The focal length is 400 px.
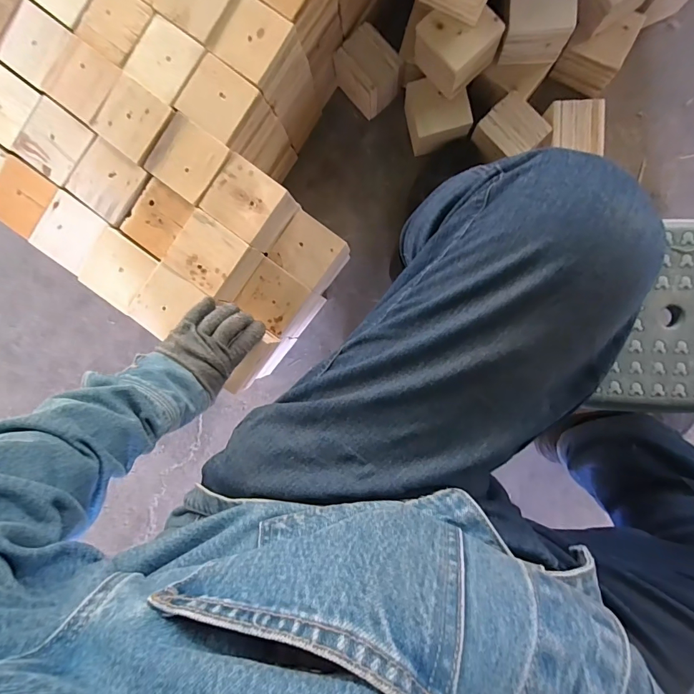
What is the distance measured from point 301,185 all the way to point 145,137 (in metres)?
0.288

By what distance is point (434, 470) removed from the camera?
0.960 feet

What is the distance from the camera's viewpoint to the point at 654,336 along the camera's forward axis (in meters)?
0.458

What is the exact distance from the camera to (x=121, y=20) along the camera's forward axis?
57.4cm

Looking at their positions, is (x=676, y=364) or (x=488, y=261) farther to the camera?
(x=676, y=364)

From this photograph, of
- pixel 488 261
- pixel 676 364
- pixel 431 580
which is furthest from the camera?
pixel 676 364

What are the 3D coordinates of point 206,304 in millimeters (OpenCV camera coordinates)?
(-192, -58, 546)

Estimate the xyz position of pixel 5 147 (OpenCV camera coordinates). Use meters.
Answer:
(-0.515, -0.301, 0.603)

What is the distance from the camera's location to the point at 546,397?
0.303m

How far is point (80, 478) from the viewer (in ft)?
1.112

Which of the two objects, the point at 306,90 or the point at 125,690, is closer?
the point at 125,690

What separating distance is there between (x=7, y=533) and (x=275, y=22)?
2.111 feet

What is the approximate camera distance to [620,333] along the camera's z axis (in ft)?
0.979

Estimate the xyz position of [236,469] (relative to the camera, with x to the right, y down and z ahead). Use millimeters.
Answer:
(-92, 101, 332)

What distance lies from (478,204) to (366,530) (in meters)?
0.246

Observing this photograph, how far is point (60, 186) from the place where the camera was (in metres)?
0.598

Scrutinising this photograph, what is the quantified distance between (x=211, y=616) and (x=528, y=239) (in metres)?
0.267

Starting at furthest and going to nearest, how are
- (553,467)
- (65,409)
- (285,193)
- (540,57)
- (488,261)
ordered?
(553,467), (540,57), (285,193), (65,409), (488,261)

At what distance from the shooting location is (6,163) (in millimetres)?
608

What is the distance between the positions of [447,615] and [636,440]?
58.8cm

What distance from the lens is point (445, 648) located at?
15.5 cm

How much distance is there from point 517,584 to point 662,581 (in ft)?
0.916

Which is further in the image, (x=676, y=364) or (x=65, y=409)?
(x=676, y=364)
